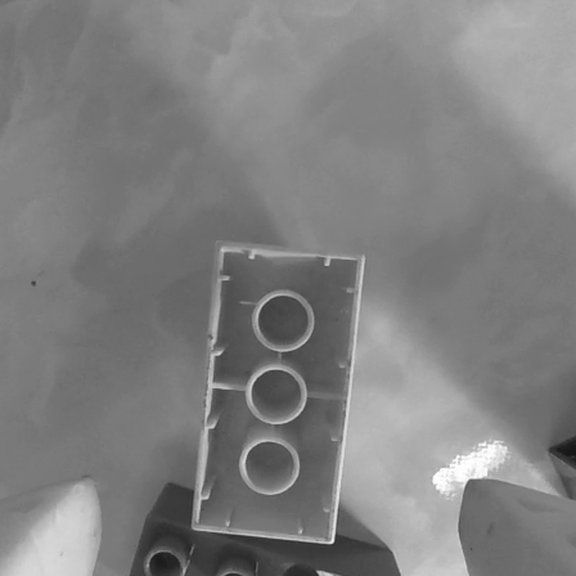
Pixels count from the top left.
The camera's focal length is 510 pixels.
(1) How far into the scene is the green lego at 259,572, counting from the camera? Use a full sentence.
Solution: The distance from the camera to the green lego at 259,572 is 11.5 cm.
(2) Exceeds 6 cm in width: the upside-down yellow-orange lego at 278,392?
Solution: Nope
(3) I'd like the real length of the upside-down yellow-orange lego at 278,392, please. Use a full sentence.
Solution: Tip to tip, the upside-down yellow-orange lego at 278,392 measures about 6.3 cm.
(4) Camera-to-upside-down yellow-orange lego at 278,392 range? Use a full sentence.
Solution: The distance from the camera to the upside-down yellow-orange lego at 278,392 is 11.3 cm.
